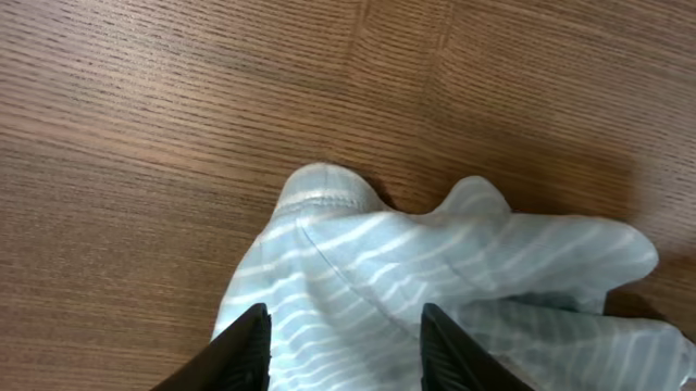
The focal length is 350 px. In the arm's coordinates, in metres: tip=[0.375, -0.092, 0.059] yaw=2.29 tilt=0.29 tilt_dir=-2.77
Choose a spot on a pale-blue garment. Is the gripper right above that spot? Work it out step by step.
Pale-blue garment: at (349, 261)
Where the gripper would land: (333, 250)
Gap right in the image: about 0.007 m
Gap up in the image: about -0.005 m
Image right, in the arm's axes = (cos(yaw), sin(yaw)) = (cos(2.29), sin(2.29)) = (-0.659, 0.752)
Image up, in the arm's axes = (-sin(yaw), cos(yaw)) = (-0.752, -0.659)
Move = gap right * image right + gap up * image up = 0.007 * (-0.659, 0.752) + (-0.005) * (-0.752, -0.659) = (-0.001, 0.009) m
Goal = tip + move = (0.375, -0.092) + (-0.001, 0.009) = (0.374, -0.083) m
Length of the move = sqrt((-0.001)^2 + 0.009^2) = 0.009 m
Lined up (within 0.02 m)? 0.009 < 0.02, so yes
